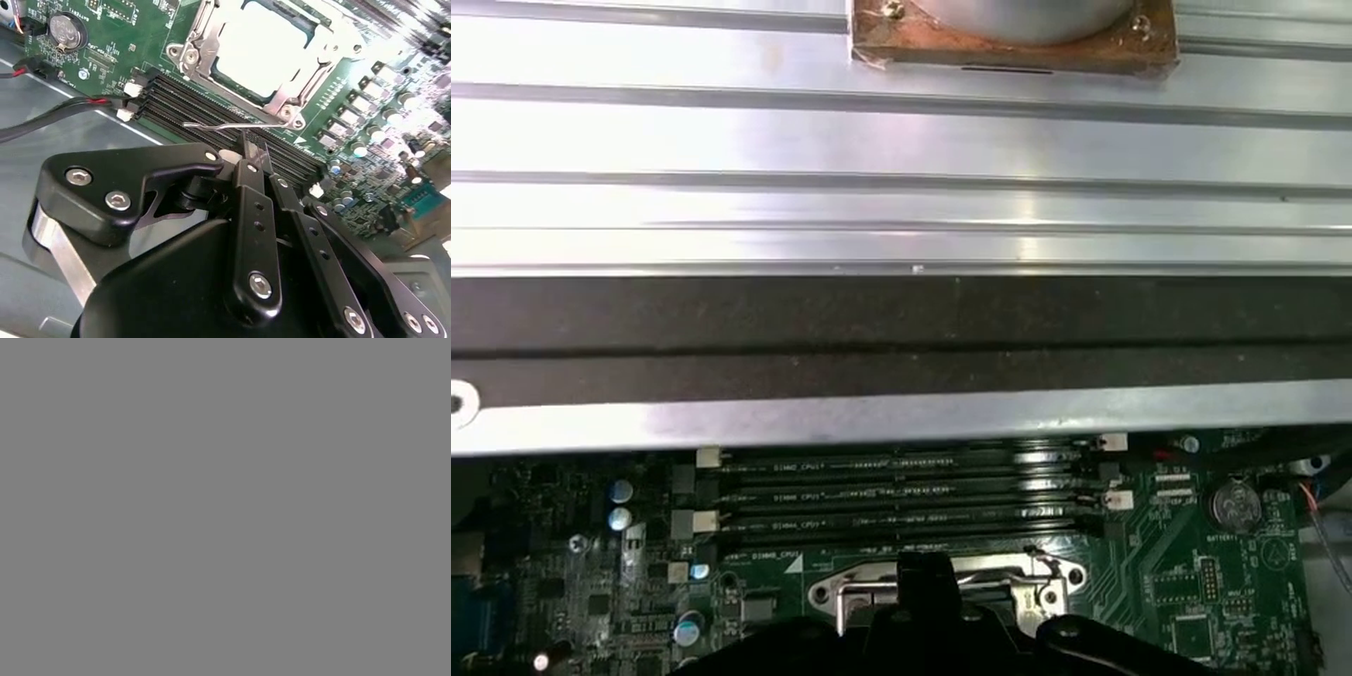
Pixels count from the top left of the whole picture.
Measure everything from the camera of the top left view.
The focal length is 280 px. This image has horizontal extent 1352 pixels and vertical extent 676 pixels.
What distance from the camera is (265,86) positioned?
16.9 cm

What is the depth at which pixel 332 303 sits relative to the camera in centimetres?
6.7

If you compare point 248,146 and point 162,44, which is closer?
point 248,146

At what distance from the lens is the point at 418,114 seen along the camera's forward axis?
0.561 feet

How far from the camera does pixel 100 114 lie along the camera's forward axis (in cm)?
20.2

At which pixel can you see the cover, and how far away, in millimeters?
[299, 88], 168 millimeters

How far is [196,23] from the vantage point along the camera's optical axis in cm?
15.8

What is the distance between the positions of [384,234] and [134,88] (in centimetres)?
21.1

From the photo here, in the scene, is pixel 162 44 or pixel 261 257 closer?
pixel 261 257

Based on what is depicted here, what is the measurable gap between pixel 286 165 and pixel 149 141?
10.3 centimetres

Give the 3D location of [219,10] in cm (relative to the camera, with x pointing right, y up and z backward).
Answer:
(-0.3, 8.6, -15.1)

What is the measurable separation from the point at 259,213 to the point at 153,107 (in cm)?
13.4

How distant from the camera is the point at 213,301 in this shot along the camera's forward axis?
0.207 ft

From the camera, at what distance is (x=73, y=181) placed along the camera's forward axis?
71 millimetres

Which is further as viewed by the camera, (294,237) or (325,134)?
(325,134)

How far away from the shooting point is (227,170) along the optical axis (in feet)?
0.40

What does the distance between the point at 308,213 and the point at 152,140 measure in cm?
13.4

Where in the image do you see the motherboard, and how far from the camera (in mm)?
(113, 42), 178 mm

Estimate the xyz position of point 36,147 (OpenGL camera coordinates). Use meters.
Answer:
(-0.107, 0.011, -0.157)

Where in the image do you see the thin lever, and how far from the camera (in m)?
[212,128], 0.199 m
